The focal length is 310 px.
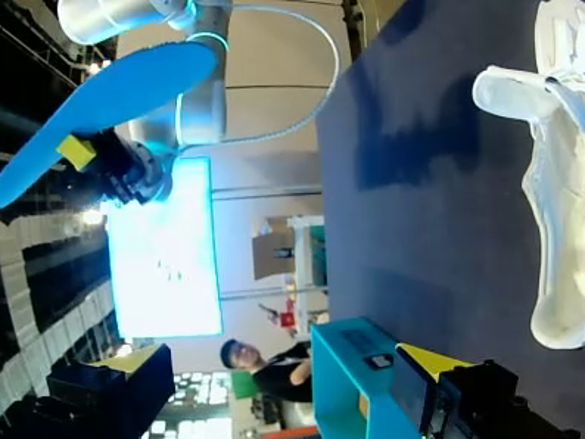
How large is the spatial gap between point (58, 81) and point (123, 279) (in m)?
4.909

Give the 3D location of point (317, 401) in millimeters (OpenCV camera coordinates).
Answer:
(71, 493, 743)

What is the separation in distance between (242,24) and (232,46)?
217 mm

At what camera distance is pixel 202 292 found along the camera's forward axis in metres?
1.685

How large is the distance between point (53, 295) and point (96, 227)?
1.866 meters

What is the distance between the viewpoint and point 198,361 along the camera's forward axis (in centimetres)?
236.2

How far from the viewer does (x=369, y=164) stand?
687 millimetres

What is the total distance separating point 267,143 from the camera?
2.151 metres

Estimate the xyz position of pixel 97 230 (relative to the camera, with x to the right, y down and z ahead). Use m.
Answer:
(-4.218, 0.206, 5.834)

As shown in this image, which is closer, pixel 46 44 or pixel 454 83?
pixel 454 83

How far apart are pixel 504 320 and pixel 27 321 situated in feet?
19.167

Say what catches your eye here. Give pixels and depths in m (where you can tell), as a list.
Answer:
- insole [102, 114]: 0.230 m
- shoe [584, 202]

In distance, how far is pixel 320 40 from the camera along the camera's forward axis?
2.177m

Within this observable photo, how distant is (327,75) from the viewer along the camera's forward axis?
221.8 centimetres

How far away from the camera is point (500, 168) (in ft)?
1.028

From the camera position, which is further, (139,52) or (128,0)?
(128,0)

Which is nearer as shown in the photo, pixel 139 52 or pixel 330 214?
pixel 139 52

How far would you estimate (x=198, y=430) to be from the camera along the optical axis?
5.678m
